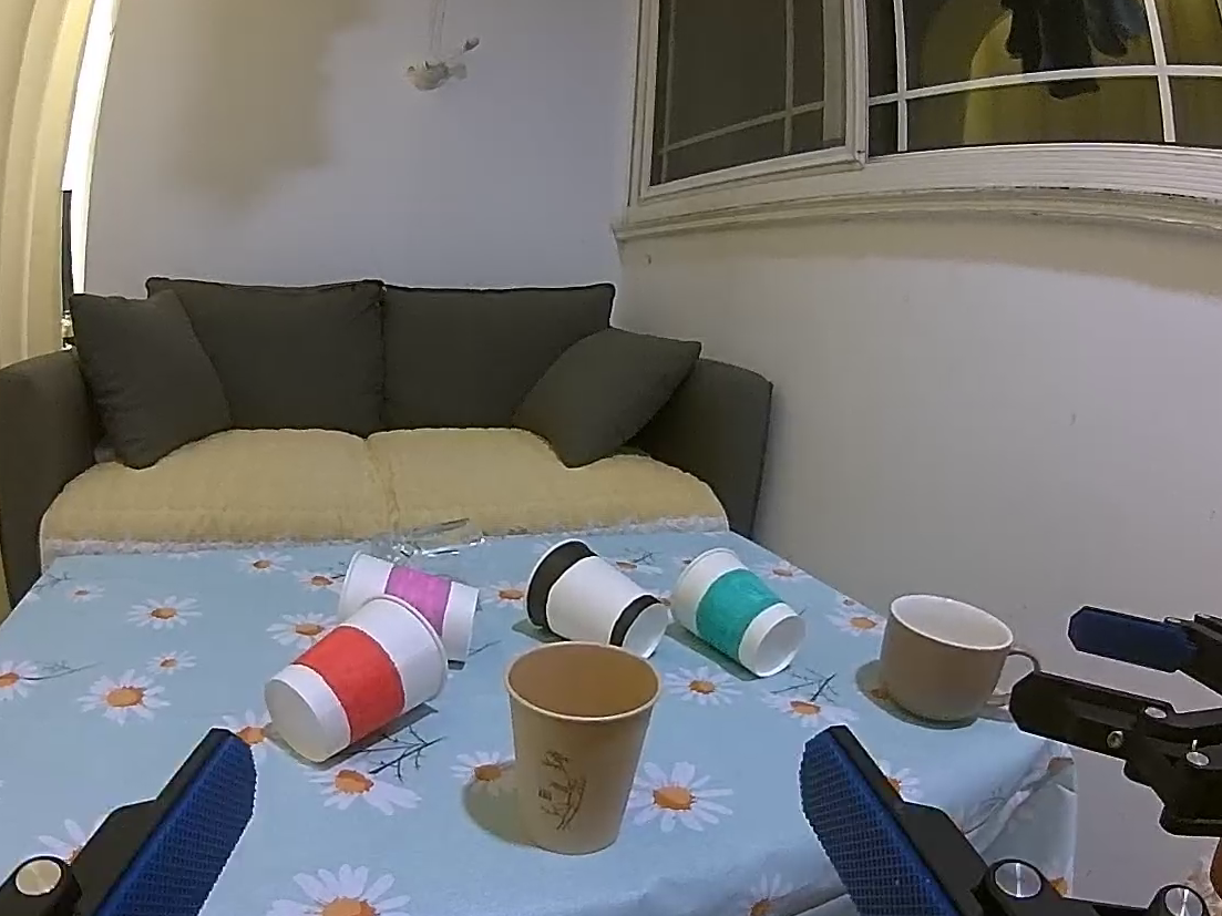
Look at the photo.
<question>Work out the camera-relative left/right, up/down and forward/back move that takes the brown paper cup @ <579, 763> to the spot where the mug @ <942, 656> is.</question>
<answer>right: 25.9 cm, up: 1.9 cm and forward: 11.8 cm</answer>
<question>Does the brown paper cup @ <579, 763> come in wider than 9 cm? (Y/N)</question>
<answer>N</answer>
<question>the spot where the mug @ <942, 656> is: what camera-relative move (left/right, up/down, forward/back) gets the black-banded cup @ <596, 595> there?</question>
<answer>right: 23.3 cm, down: 3.9 cm and back: 9.5 cm</answer>
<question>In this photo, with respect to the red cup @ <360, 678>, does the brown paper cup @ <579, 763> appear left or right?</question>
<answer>right</answer>
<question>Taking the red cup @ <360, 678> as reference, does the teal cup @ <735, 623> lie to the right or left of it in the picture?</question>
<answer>right</answer>
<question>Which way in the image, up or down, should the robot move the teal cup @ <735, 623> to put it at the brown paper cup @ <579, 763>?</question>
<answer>down</answer>
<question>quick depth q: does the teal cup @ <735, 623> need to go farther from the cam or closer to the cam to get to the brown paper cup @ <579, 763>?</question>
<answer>closer</answer>
